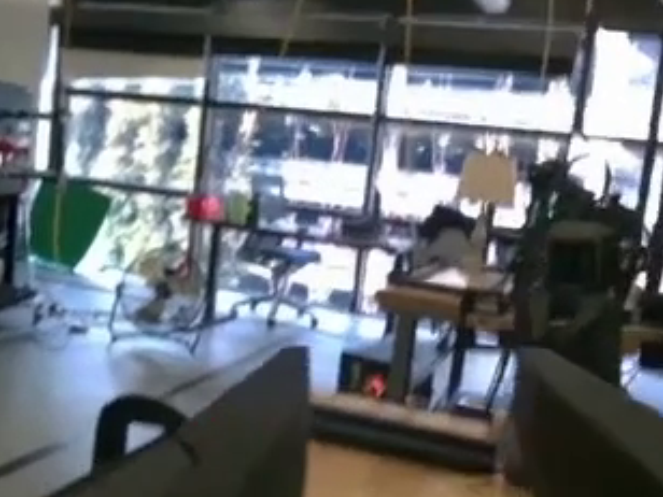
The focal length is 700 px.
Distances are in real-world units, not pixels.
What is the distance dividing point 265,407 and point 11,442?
2.934 meters

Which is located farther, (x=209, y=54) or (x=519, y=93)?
(x=209, y=54)

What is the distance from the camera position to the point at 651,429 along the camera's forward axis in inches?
2.99

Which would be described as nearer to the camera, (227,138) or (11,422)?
(11,422)

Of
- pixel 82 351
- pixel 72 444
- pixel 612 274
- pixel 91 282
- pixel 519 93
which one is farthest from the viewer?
pixel 91 282

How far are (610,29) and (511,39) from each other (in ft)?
1.923

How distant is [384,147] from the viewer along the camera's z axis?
4577 millimetres

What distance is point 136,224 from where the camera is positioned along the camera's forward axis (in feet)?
16.027

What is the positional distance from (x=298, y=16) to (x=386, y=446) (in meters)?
4.447

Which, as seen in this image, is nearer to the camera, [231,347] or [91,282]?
[231,347]

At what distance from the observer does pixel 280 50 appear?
4.841m

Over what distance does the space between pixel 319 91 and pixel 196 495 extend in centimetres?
479.5

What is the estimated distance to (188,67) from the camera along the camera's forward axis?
5038 mm

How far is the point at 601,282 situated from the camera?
58.7 centimetres

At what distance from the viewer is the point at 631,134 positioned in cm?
399.0

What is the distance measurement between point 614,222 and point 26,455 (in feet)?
8.140

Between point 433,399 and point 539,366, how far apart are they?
8.907ft

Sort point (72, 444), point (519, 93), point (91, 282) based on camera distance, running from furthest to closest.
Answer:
point (91, 282) → point (519, 93) → point (72, 444)

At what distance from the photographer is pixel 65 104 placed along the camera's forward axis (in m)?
5.220

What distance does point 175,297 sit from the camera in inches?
179.65

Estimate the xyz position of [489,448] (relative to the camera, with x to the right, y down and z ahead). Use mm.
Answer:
(178, 226, 776)

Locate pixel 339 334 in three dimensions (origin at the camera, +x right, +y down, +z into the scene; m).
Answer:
(0.053, 0.573, 4.640)

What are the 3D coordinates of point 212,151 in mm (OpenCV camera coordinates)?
(-834, -678, 4937)
